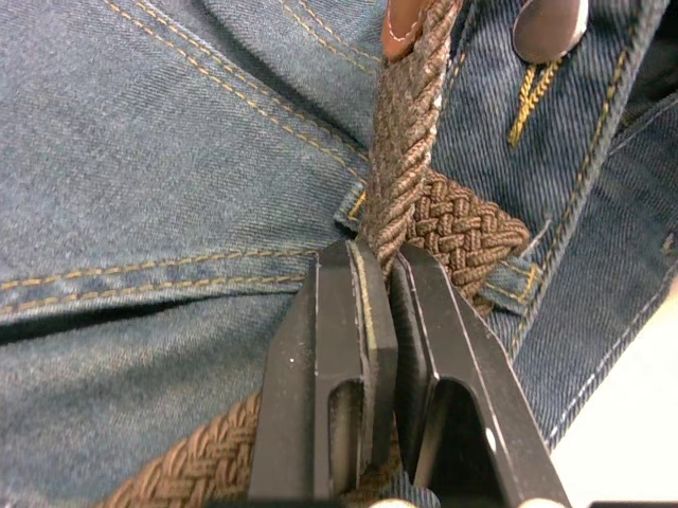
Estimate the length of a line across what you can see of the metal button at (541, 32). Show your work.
True span ≈ 1.5 cm
Endpoints: (513, 32), (584, 32)
Apparent span = 584 - 513 = 71 px
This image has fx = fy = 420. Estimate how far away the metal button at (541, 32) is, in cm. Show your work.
Depth = focal length × true span / apparent span = 420 × 1.5 / 71 = 8.9 cm
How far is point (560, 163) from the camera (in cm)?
9.5
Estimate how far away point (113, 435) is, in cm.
8.2
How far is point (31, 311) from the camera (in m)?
0.085
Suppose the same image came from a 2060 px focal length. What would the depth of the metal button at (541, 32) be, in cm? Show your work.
Depth = focal length × true span / apparent span = 2060 × 1.5 / 71 = 43.5 cm
